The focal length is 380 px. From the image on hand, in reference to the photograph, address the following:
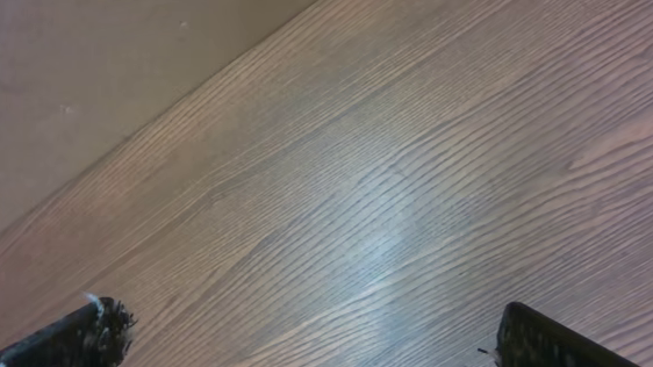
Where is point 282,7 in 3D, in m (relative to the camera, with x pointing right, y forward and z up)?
(-0.061, 0.521, 0.246)

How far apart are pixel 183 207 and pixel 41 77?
0.231 metres

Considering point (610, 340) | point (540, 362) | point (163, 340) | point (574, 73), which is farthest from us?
point (163, 340)

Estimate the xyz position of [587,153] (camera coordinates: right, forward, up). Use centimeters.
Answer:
(29.3, 42.8, 3.4)

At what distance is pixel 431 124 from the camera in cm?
47.5

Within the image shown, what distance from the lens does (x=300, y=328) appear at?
47.4 cm

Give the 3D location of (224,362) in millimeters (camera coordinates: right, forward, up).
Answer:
(-134, 490, -235)

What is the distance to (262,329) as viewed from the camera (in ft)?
1.593

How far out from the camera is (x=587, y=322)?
402mm

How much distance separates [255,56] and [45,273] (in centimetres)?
47.6

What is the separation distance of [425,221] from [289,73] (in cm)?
27.6

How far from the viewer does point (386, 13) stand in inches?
20.22

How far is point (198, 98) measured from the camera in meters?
0.566

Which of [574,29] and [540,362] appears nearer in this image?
[540,362]

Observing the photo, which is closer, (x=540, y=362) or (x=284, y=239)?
(x=540, y=362)

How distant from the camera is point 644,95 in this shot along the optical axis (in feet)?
1.388

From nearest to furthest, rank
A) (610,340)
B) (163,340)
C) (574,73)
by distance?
(610,340), (574,73), (163,340)

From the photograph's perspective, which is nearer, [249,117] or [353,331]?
[353,331]

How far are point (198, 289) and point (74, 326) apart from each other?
1.552ft

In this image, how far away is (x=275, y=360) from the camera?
1.557 feet

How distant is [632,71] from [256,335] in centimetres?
54.6

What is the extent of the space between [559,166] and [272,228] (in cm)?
35.4

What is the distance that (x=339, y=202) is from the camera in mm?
488
